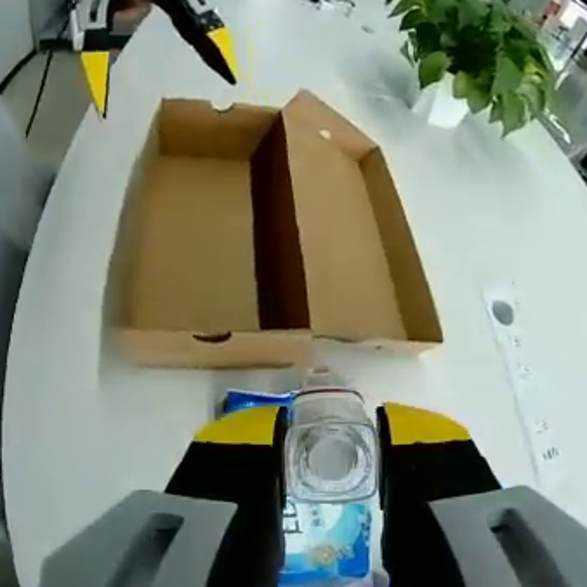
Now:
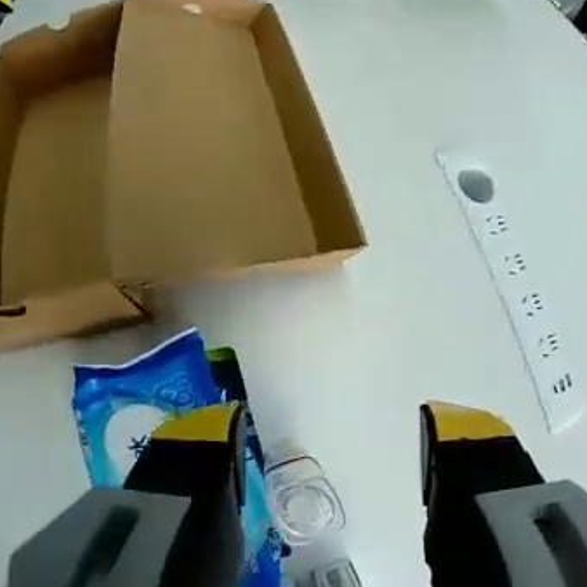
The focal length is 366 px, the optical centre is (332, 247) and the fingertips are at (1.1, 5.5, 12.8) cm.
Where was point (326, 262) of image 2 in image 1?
[412, 349]
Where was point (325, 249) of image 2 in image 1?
[413, 339]
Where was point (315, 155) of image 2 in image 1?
[409, 271]
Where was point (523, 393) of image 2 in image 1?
[521, 455]
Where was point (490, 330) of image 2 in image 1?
[502, 411]
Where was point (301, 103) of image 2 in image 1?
[400, 231]
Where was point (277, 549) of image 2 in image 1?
[367, 538]
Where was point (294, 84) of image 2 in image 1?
[396, 216]
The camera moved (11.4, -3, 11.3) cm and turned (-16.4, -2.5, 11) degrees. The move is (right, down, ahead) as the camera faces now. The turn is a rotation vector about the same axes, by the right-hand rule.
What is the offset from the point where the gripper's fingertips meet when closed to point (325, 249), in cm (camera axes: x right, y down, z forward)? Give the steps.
Same point in image 1: (413, 339)
Lens distortion: small
Corrected for the turn = (413, 339) rotated by (16.4, 2.5, -11) degrees = (434, 215)
Shift in x = 434 - 325 = 109 px
Pixels from centre = 434 - 332 = 102 px
Depth = (focal length * move right - pixels from centre * move ahead) / shift = (366 * 11.4 - 102 * 11.3) / 109 = (4172.4 - 1152.6) / 109 = 3019.8 / 109 = 27.7 cm
Right of the camera = (x - centre x) * depth / focal length = (325 - 332) * 27.7 / 366 = -0.5 cm
Down from the camera = (y - centre y) * depth / focal length = (249 - 247) * 27.7 / 366 = 0.2 cm
Offset = (right, down, depth) - fingertips = (-0.5, 0.2, 27.7) - (1.1, 5.5, 12.8) = (-1.6, -5.3, 14.9) cm
Would closing now pinch that exact spot? no
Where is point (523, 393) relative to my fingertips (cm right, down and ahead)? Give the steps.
Same point in image 1: (521, 455)
Lens distortion: too large to triangulate
Estimated depth ~ 26.6 cm
Right of the camera ~ 16.5 cm
Down from the camera ~ 12.6 cm
Offset = (right, down, depth) - fingertips = (16.5, 12.6, 26.6) - (1.1, 5.5, 12.8) = (15.4, 7.1, 13.8) cm
Would closing now pinch that exact spot? no
